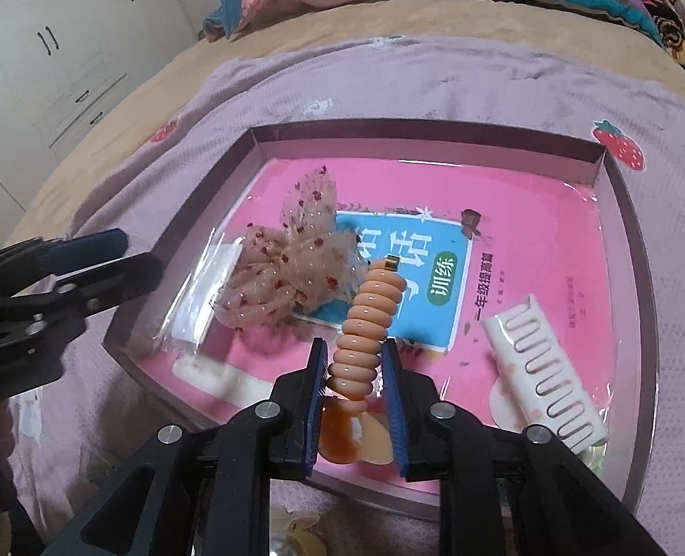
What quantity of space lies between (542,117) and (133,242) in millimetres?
416

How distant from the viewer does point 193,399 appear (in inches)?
6.79

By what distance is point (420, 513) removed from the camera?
90 mm

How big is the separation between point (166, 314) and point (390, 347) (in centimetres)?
18.3

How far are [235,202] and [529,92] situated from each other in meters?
0.32

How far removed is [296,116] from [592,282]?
315 mm

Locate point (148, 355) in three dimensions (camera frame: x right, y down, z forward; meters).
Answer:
(-0.142, 0.057, 0.198)

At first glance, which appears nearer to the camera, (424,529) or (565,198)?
(424,529)

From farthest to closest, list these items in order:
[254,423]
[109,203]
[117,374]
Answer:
[109,203]
[117,374]
[254,423]

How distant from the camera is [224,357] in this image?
0.18m

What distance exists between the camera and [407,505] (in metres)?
0.09

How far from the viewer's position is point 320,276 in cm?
16.1

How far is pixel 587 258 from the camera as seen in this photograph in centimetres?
15.5

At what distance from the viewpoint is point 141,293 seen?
0.12 meters

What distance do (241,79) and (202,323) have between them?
413 millimetres

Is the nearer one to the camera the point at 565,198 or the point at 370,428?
the point at 370,428

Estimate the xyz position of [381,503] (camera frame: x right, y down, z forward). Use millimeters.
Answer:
(13, 82, 95)

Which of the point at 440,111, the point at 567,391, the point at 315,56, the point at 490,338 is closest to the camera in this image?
the point at 567,391

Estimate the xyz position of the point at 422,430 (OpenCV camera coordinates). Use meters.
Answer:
(0.020, 0.038, 0.072)

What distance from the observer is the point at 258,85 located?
1.316 feet

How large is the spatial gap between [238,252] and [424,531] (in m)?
0.19

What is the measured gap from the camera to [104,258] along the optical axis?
15.3 cm

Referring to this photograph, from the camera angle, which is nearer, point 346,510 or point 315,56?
point 346,510
